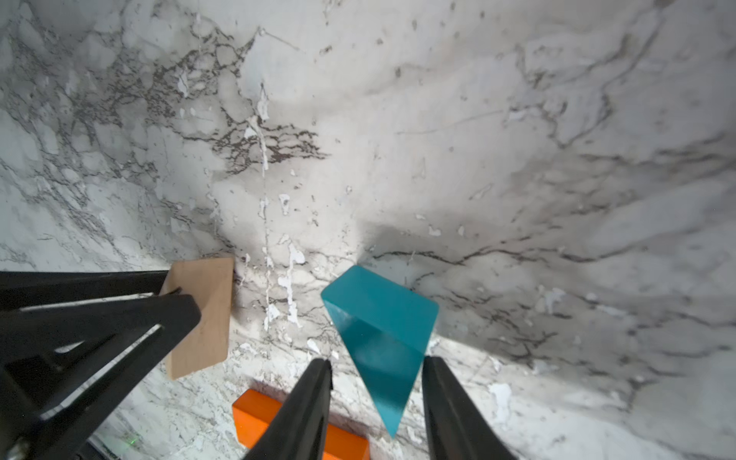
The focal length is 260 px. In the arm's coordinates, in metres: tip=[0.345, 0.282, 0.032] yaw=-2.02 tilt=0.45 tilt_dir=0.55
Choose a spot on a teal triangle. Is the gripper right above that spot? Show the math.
Teal triangle: pixel (378, 331)
Spot straight below the gripper: (371, 375)
Offset right in the image ≈ 0.004 m
Offset up in the image ≈ 0.021 m
Image right, in the arm's axes = (cos(yaw), sin(yaw)) = (cos(-2.02), sin(-2.02)) = (-0.434, -0.901)
Image up, in the arm's axes = (-sin(yaw), cos(yaw)) = (0.901, -0.434)
Move = offset right · image right + offset up · image up = 0.004 · (-0.434, -0.901) + 0.021 · (0.901, -0.434) = (0.017, -0.013) m
Target = tip + move = (0.345, 0.282) + (0.017, -0.013) = (0.362, 0.269) m
Distance to move = √(0.017² + (-0.013)²) = 0.021 m
Lined up (within 0.02 m)? 0.021 ≥ 0.02, so no
